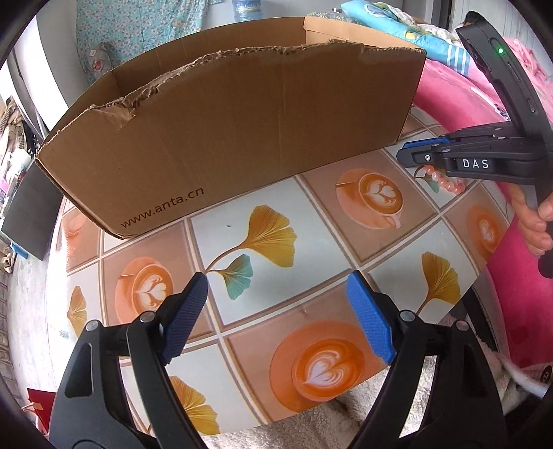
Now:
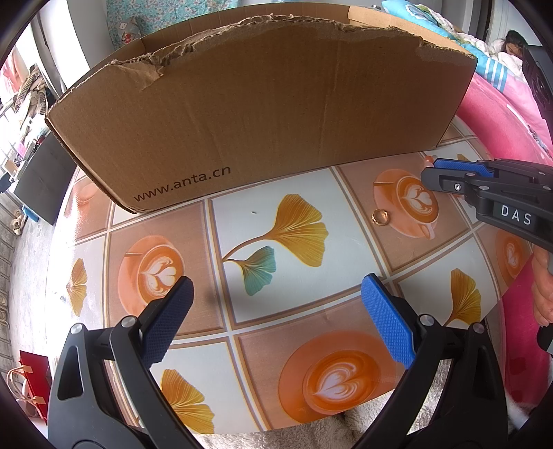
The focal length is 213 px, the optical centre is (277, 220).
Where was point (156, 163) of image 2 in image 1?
[137, 191]
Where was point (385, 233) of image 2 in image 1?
[350, 229]
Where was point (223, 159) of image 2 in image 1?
[195, 181]
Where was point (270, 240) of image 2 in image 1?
[245, 249]
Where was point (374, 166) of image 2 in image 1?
[335, 169]
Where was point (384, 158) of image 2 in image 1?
[344, 160]
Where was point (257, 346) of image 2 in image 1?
[245, 344]
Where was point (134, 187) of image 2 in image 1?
[120, 215]
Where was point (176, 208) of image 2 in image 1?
[160, 230]
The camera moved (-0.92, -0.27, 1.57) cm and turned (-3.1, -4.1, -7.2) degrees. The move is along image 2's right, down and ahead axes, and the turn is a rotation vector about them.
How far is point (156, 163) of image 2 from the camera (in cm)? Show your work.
Same point in image 1: (137, 191)
Lens distortion: too large to triangulate
Estimated depth: about 11.1 cm
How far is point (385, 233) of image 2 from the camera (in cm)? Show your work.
Same point in image 1: (350, 229)
Lens distortion: too large to triangulate
Estimated depth: about 13.0 cm
